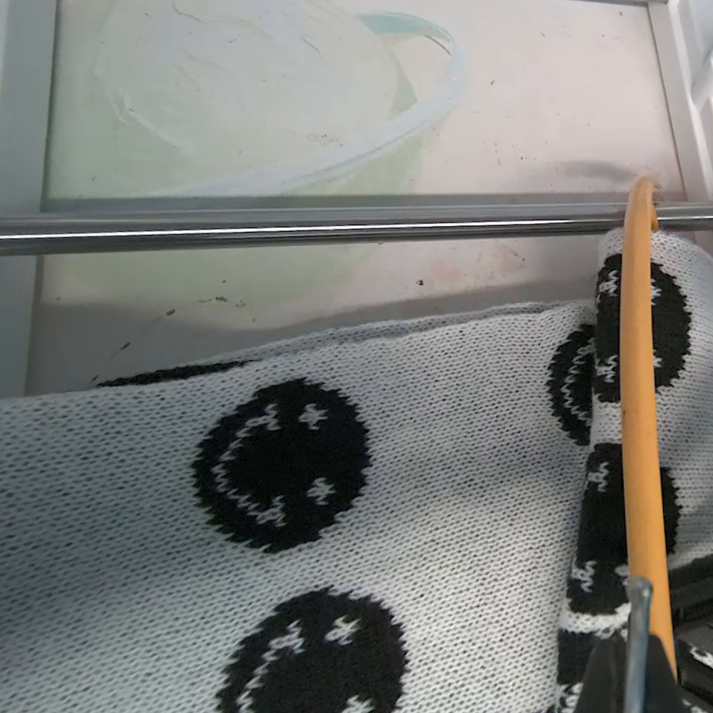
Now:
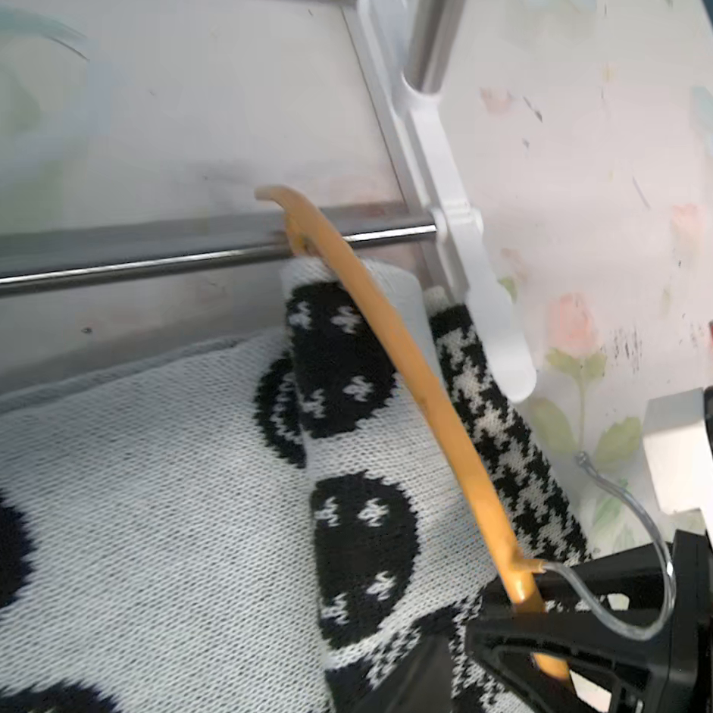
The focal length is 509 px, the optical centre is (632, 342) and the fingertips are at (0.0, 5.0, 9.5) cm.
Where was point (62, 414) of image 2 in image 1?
[405, 348]
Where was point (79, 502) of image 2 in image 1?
[406, 431]
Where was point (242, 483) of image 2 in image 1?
[529, 447]
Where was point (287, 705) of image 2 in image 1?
[535, 690]
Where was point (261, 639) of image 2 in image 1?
[522, 611]
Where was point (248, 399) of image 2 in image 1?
[545, 366]
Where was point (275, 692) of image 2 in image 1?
[527, 672]
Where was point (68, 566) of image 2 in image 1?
[390, 488]
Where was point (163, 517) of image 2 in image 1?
[463, 463]
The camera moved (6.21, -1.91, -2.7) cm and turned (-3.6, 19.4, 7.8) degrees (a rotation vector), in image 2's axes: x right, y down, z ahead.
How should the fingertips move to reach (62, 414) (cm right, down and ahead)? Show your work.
In image 1: (405, 348)
Lens distortion: small
Corrected for the turn = (405, 348) rotated by (3.6, -19.4, -7.8) degrees = (153, 366)
Parallax in x = 153 − 62 = 91 px
Pixels from centre = 153 − 632 = -479 px
Depth = (focal length × move right − pixels from centre × move ahead) / parallax = (509 × 6.21 − (-479) × (-2.7)) / 91 = (3160.89 − 1293.3) / 91 = 1867.59 / 91 = 20.5 cm
Right of the camera ≈ -23.0 cm
Down from the camera ≈ 2.6 cm
Offset = (right, down, depth) − fingertips = (-23.0, 2.6, 20.5) − (0.0, 5.0, 9.5) = (-23.0, -2.4, 11.0) cm
Between the fingers? no
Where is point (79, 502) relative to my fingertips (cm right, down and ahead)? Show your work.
In image 1: (406, 431)
Lens distortion: small
Corrected for the turn = (406, 431) rotated by (3.6, -19.4, -7.8) degrees = (175, 466)
Parallax in x = 175 − 79 = 96 px
Pixels from centre = 175 − 632 = -457 px
Depth = (focal length × move right − pixels from centre × move ahead) / parallax = (509 × 6.21 − (-457) × (-2.7)) / 96 = (3160.89 − 1233.9) / 96 = 1926.99 / 96 = 20.1 cm
Right of the camera ≈ -21.9 cm
Down from the camera ≈ 5.9 cm
Offset = (right, down, depth) − fingertips = (-21.9, 5.9, 20.1) − (0.0, 5.0, 9.5) = (-21.9, 0.9, 10.6) cm
Between the fingers? no
